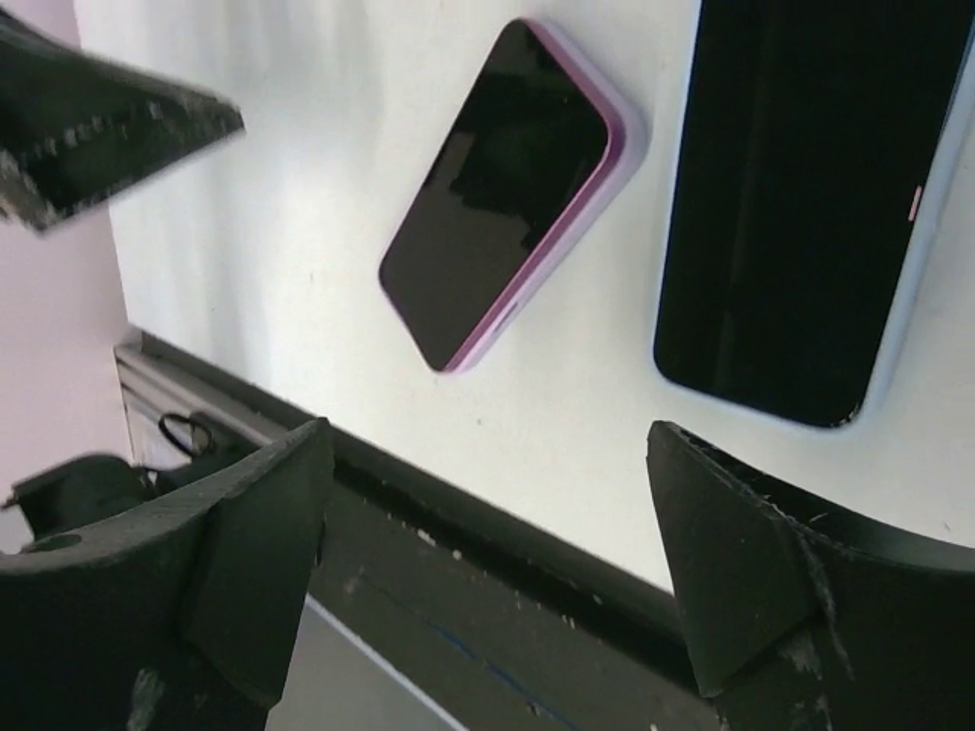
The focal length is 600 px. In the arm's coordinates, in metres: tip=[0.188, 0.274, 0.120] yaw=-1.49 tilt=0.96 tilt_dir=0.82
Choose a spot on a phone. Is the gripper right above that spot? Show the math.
Phone: at (543, 143)
Going straight down, the gripper lands at: (668, 370)
Error right in the picture ≈ -0.053 m
Error up in the picture ≈ 0.081 m
Picture right, in the arm's axes = (cos(yaw), sin(yaw)) = (cos(-1.49), sin(-1.49)) = (0.081, -0.997)
Picture up, in the arm's axes = (-sin(yaw), cos(yaw)) = (0.997, 0.081)
Move = error right × picture right + error up × picture up = -0.053 × (0.081, -0.997) + 0.081 × (0.997, 0.081) = (0.076, 0.059) m
Target = tip + move = (0.188, 0.274) + (0.076, 0.059) = (0.264, 0.333) m
Distance to move = √(0.076² + 0.059²) = 0.096 m
Lined up (within 0.02 m)? 0.096 ≥ 0.02, so no
